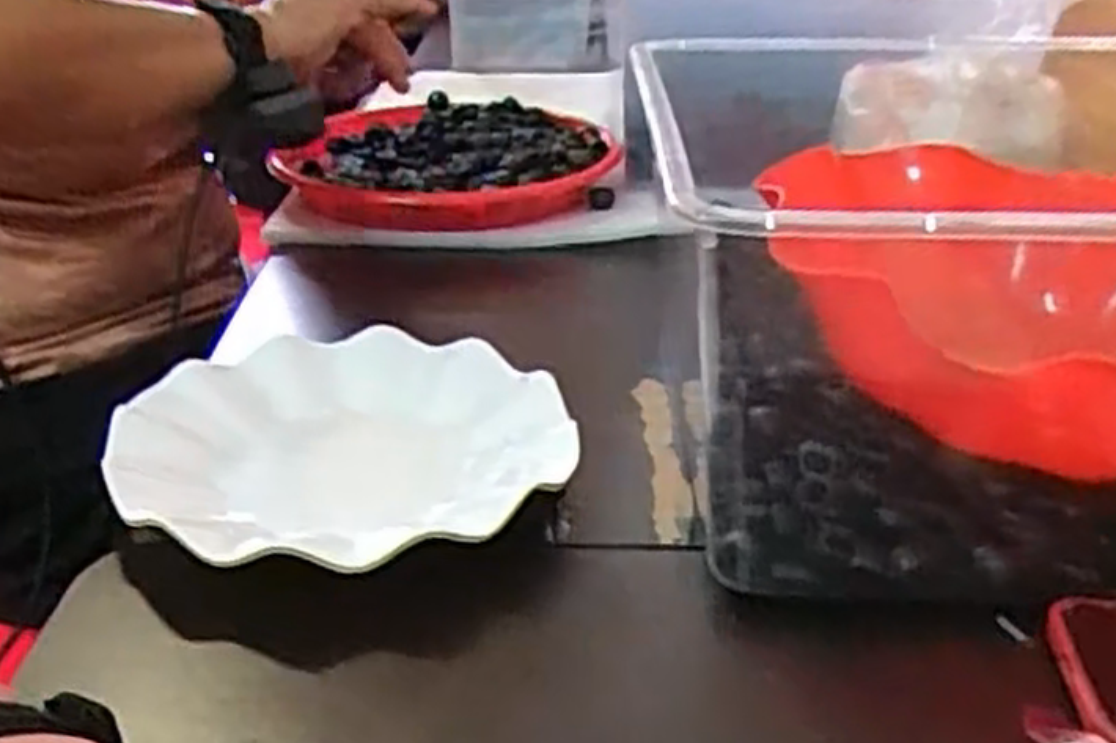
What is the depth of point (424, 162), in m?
0.785
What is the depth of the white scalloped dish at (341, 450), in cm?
48.7
